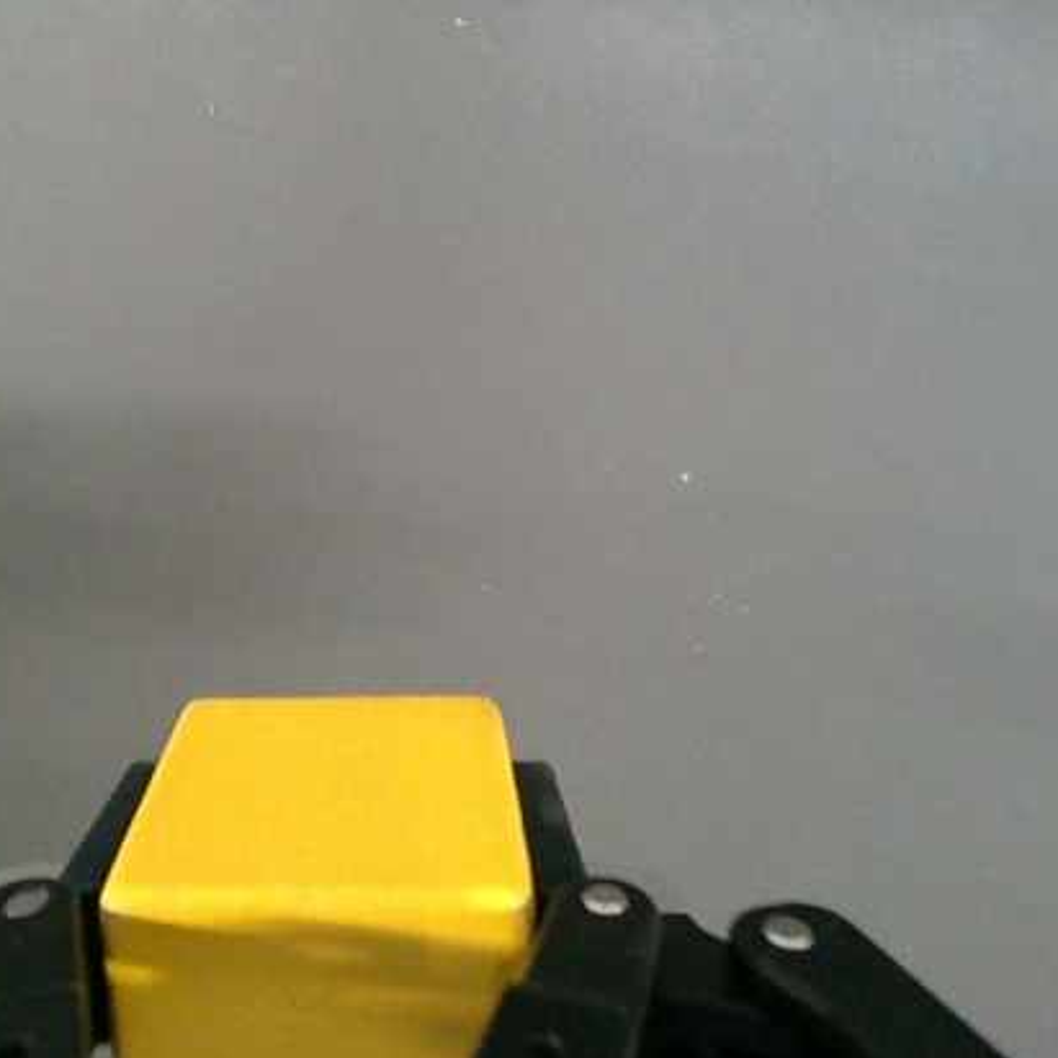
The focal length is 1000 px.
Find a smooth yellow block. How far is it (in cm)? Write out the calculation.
Pixel: (317, 897)
Opposite edges: (104, 893), (531, 893)
Size in pixels = 531 - 104 = 427 px
True size ≈ 4.9 cm
Distance = focal length * true size / size in pixels = 1000 * 4.9 / 427 = 11.5 cm
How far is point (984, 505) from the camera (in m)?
0.527
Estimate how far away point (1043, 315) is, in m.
0.496
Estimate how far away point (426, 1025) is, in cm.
11.4
